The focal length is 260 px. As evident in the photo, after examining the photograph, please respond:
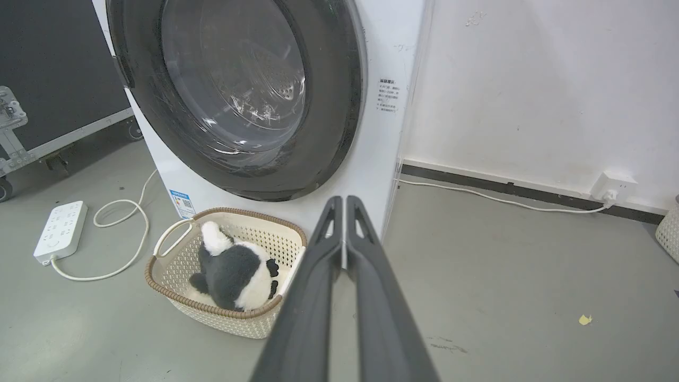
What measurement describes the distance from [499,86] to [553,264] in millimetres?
547

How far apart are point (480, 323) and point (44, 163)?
5.486 ft

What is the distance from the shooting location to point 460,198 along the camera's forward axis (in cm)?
95.2

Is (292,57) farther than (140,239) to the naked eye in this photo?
No

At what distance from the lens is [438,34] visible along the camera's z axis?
759 millimetres

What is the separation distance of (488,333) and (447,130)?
631mm

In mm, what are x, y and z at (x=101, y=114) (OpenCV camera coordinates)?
(-991, -309, 1060)

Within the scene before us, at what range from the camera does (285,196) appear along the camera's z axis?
504mm

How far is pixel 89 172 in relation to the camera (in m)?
1.062

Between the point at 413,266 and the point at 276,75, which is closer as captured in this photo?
the point at 276,75

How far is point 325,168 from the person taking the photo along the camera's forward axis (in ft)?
1.436

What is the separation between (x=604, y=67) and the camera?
67.3 centimetres

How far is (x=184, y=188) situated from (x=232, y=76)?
0.360 m

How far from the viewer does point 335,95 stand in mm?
368

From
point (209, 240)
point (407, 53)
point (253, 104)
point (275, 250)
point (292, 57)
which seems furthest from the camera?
point (275, 250)

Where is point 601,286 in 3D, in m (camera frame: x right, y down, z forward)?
(0.707, 0.262, 0.660)

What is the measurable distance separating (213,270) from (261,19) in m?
0.495

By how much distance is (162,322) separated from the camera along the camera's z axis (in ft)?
1.873

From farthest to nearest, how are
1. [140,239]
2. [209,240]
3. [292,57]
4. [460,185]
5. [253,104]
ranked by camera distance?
[460,185] → [140,239] → [209,240] → [253,104] → [292,57]

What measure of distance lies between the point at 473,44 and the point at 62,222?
1364 millimetres

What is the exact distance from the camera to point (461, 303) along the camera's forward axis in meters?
0.630

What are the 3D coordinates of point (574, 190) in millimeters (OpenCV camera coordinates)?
(827, 6, 879)

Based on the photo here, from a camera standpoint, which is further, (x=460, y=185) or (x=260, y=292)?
(x=460, y=185)
